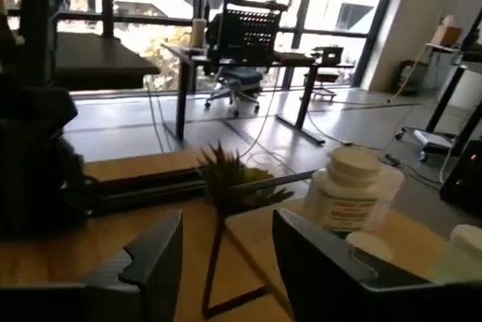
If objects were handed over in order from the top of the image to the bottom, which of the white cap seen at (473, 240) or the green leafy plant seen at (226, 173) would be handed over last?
the white cap

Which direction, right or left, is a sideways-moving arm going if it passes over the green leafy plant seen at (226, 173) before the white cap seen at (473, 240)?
right

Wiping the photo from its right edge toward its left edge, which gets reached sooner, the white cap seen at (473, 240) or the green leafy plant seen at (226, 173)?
the white cap

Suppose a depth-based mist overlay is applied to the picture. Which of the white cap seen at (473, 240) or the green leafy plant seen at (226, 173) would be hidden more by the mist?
the green leafy plant

